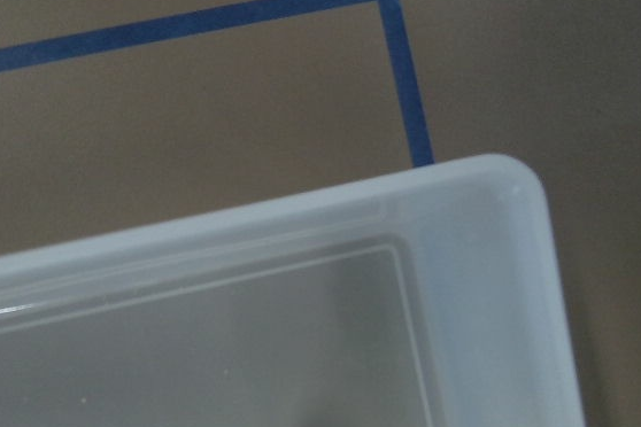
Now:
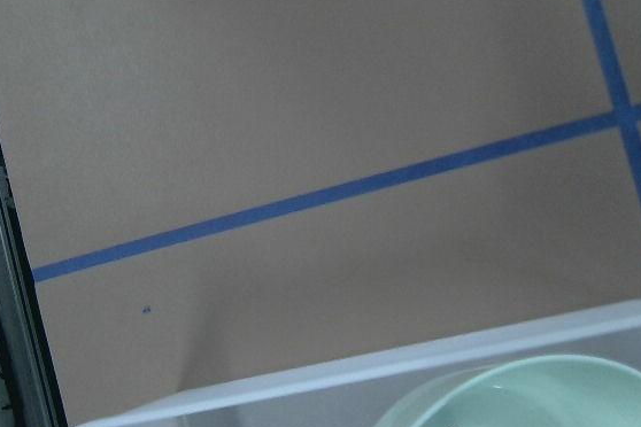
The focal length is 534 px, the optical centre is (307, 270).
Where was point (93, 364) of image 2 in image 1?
out of view
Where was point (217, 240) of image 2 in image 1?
out of view
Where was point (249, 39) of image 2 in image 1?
out of view
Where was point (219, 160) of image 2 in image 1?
out of view
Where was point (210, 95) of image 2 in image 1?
out of view
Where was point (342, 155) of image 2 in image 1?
out of view
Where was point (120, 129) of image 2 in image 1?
out of view
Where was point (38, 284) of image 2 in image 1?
out of view
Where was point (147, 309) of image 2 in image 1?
out of view
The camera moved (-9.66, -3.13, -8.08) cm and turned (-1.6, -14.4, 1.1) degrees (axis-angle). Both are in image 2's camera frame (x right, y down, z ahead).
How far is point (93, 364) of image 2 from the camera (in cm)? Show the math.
Match in image 1: out of view, so can't triangulate
Depth ≈ 36.6 cm
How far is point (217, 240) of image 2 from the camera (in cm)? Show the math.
Match in image 1: out of view, so can't triangulate
Depth ≈ 34.9 cm
